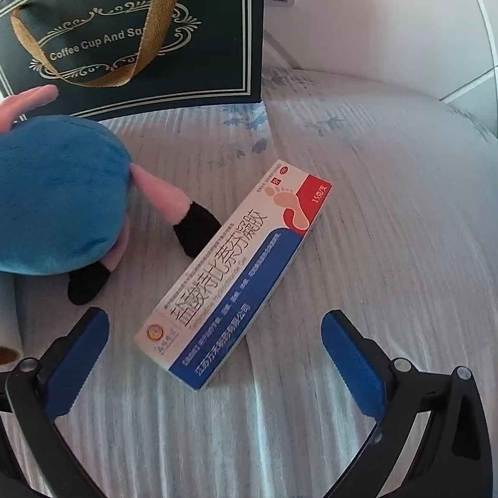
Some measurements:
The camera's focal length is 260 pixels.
Estimate depth: the black gift bag. I need it in centimetres. Roughly is fine. Leave out the unit.
Answer:
16
How far does the black gift bag at (x=129, y=36) sit from the red-and-blue medicine carton at (x=234, y=276) in centimetres? Roughly is fine. Leave out the unit.
Answer:
21
What would you say the width of the red-and-blue medicine carton is in centimetres? Roughly is fine. Leave out the unit.
Answer:
4
